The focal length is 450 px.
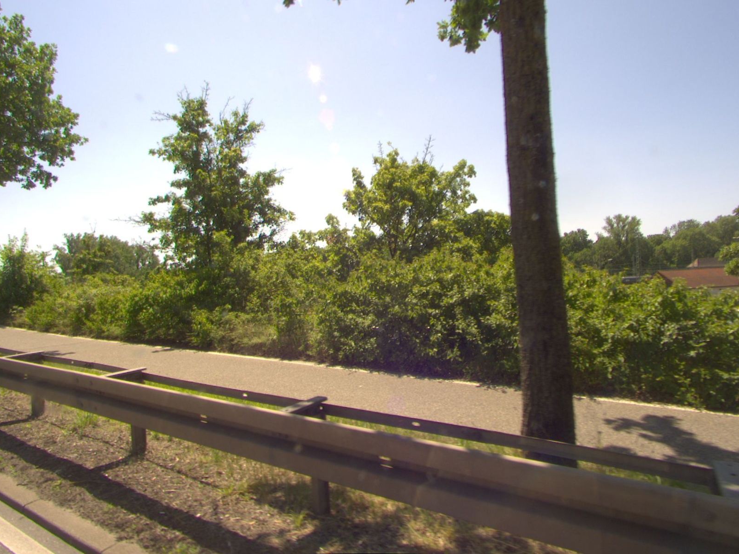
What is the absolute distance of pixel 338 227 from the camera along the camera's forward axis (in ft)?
32.8

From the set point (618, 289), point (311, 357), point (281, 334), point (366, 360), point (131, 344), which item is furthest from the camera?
point (131, 344)

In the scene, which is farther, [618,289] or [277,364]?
[277,364]

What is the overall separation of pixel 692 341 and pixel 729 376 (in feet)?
1.70

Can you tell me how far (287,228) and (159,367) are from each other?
6201mm

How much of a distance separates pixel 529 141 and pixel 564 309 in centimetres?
92

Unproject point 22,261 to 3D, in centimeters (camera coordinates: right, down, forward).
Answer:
(-1340, -60, 1739)

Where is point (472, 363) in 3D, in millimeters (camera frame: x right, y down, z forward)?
(1370, 1106, 6027)

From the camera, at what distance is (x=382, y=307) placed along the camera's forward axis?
6.91 m

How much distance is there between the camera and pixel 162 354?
337 inches

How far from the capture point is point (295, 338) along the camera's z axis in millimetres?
7772

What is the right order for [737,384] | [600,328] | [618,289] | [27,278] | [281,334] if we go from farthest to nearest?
[27,278] > [281,334] > [618,289] > [600,328] > [737,384]

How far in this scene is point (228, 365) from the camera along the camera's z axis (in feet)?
23.7

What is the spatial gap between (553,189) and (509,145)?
0.34 meters

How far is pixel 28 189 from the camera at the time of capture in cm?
988

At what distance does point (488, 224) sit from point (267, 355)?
16.1 feet

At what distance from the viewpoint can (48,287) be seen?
58.0ft

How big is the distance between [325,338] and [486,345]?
2643 mm

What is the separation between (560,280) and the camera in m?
2.51

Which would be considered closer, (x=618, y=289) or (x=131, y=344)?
(x=618, y=289)

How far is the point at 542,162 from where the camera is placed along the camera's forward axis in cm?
251

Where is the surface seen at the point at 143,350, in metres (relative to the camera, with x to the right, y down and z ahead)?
(-4.60, 1.44, 9.17)
